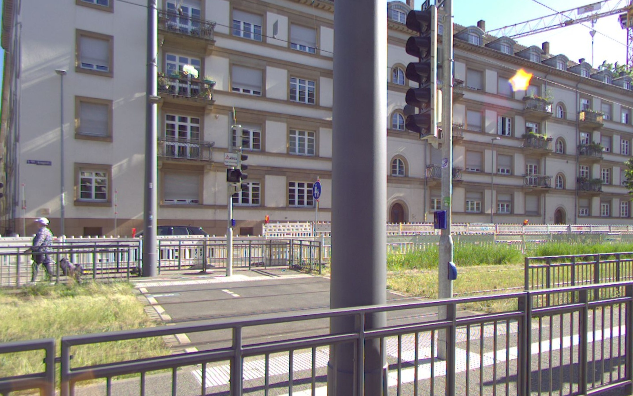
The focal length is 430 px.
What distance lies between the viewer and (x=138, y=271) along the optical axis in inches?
483

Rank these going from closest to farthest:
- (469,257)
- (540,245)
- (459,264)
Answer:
(459,264)
(469,257)
(540,245)

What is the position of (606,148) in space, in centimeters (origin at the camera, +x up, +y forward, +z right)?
(496, 4323, 3005)

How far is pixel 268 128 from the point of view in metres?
26.4

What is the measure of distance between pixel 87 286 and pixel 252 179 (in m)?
16.9

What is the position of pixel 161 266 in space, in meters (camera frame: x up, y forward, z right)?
(-2.24, 14.80, -5.25)

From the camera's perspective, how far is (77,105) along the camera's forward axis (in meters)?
22.2

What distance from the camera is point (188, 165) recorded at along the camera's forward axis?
79.3ft

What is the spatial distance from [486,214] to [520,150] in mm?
6870

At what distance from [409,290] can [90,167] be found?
62.2ft

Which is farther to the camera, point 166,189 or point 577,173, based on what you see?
point 577,173

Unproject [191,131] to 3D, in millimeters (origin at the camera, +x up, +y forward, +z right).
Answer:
(3619, 24989, -7035)

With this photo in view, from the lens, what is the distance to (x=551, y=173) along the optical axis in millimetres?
38668

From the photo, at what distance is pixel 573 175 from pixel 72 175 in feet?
134

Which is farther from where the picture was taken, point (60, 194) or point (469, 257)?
point (60, 194)

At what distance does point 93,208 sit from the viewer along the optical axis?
2208 centimetres

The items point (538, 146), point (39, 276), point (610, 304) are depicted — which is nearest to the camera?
point (610, 304)

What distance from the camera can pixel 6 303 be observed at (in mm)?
7628

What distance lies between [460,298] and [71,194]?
2007 centimetres

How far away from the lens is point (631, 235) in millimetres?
24930

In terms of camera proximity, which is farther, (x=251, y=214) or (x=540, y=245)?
(x=251, y=214)

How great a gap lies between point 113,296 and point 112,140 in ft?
53.1

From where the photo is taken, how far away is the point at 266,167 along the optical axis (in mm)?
26206
